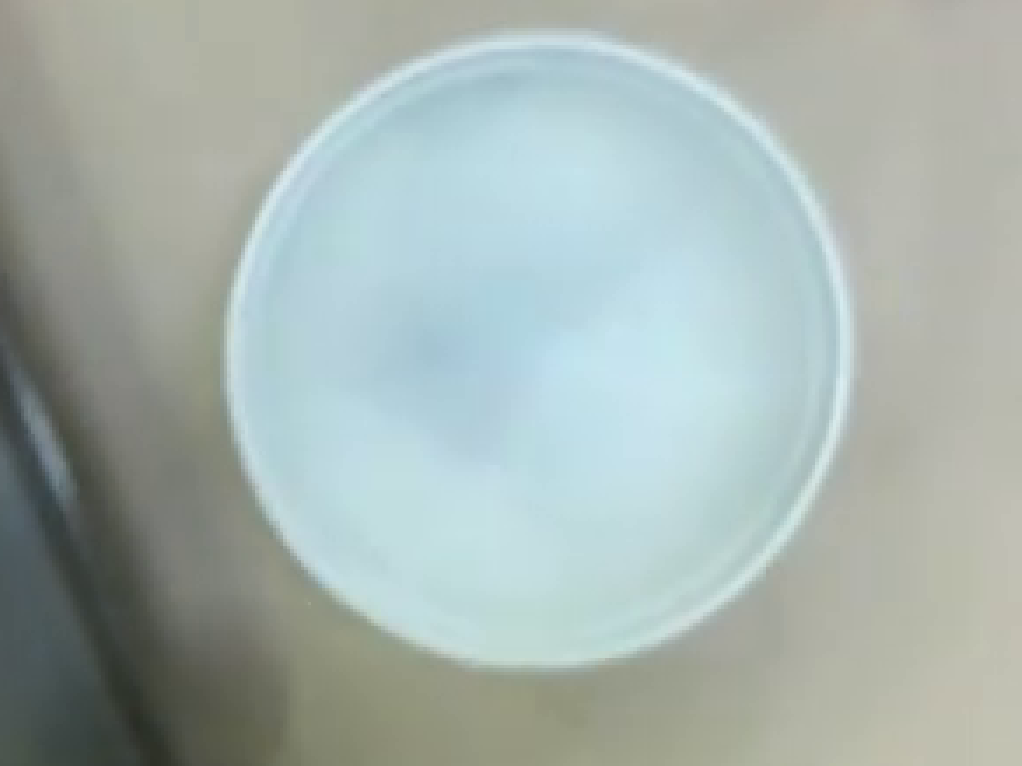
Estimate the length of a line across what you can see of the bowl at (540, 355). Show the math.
Actual span: about 13.7 cm
Opposite edges: (537, 33), (537, 669)
Span in pixels = 669 - 33 = 636 px
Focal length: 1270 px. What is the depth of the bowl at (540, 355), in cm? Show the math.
Distance from the camera = focal length * actual span / span in pixels = 1270 * 13.7 / 636 = 27.4 cm
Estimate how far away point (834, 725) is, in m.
0.28
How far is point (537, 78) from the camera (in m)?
0.27
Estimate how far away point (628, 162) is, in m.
0.27
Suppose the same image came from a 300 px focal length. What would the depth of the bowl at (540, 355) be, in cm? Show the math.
Distance from the camera = focal length * actual span / span in pixels = 300 * 13.7 / 636 = 6.5 cm
